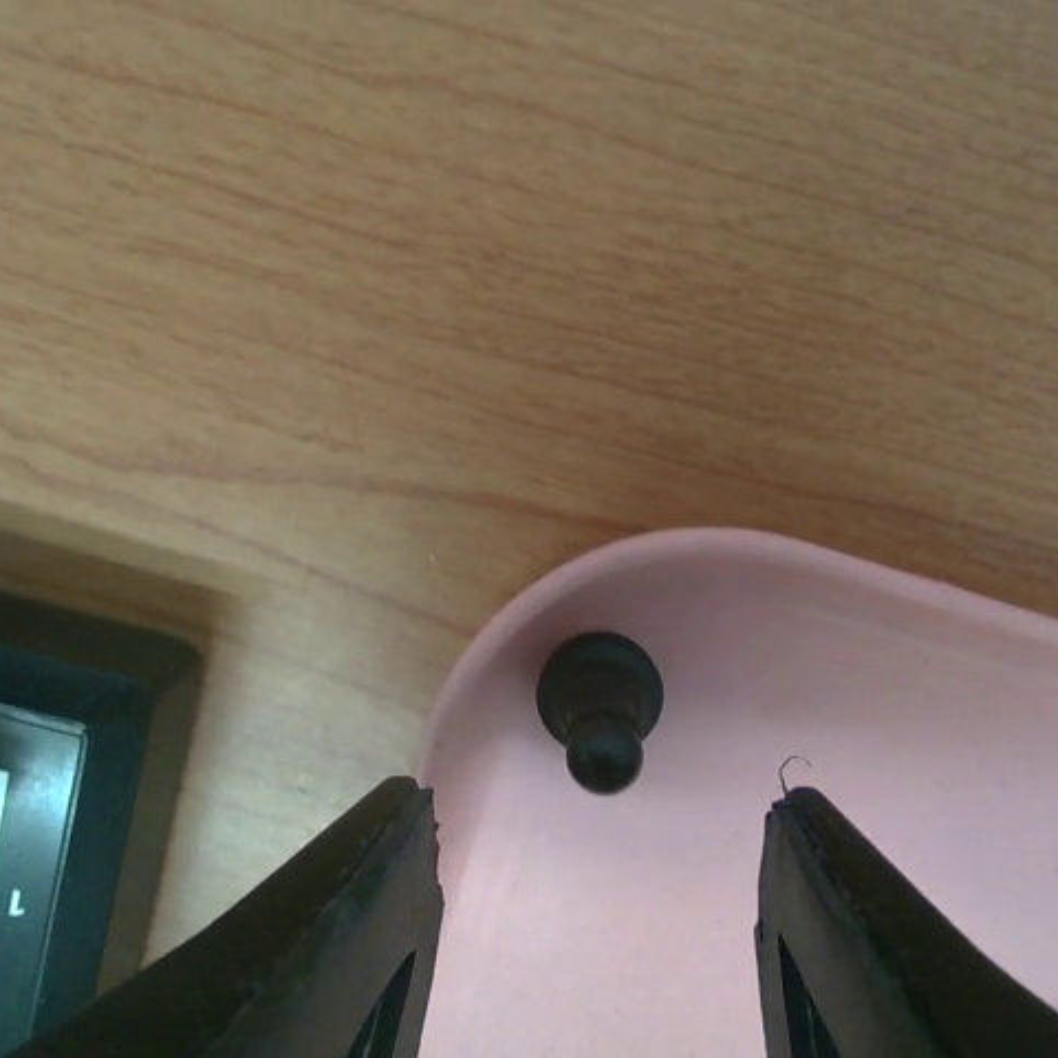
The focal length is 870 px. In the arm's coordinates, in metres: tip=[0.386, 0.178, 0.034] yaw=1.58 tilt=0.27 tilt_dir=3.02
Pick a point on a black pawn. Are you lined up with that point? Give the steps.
Black pawn: at (600, 684)
Spot straight below the gripper: (603, 756)
Gap right in the image: about -0.001 m
Gap up in the image: about 0.015 m
Image right, in the arm's axes = (cos(yaw), sin(yaw)) = (cos(1.58), sin(1.58)) = (-0.009, 1.000)
Image up, in the arm's axes = (-sin(yaw), cos(yaw)) = (-1.000, -0.009)
Move = gap right * image right + gap up * image up = -0.001 * (-0.009, 1.000) + 0.015 * (-1.000, -0.009) = (-0.015, -0.001) m
Goal = tip + move = (0.386, 0.178) + (-0.015, -0.001) = (0.371, 0.177) m
Distance to move = sqrt((-0.015)^2 + (-0.001)^2) = 0.015 m
Lined up (within 0.02 m)? 0.015 < 0.02, so yes
